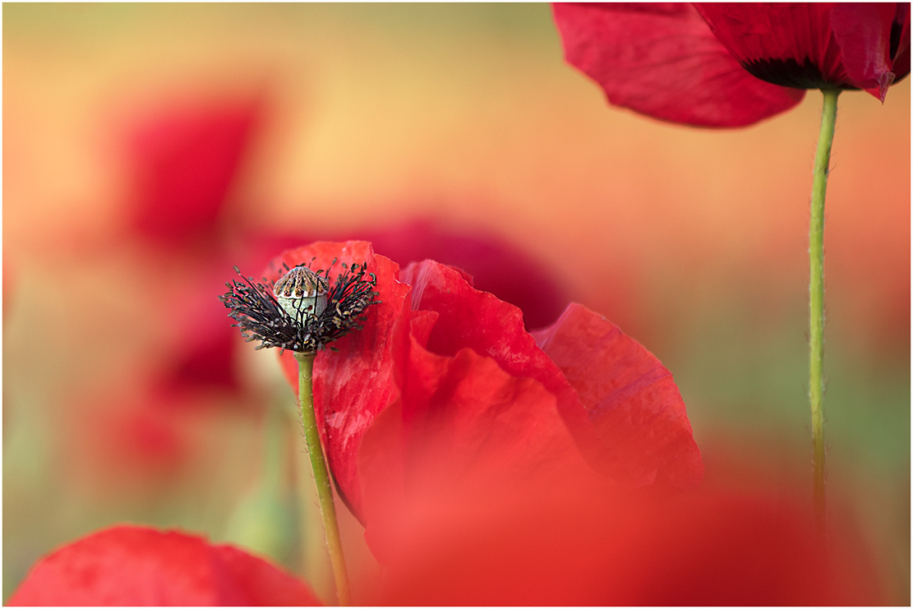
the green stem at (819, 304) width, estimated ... 0.002 meters.
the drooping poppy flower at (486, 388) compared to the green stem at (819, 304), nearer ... The drooping poppy flower.
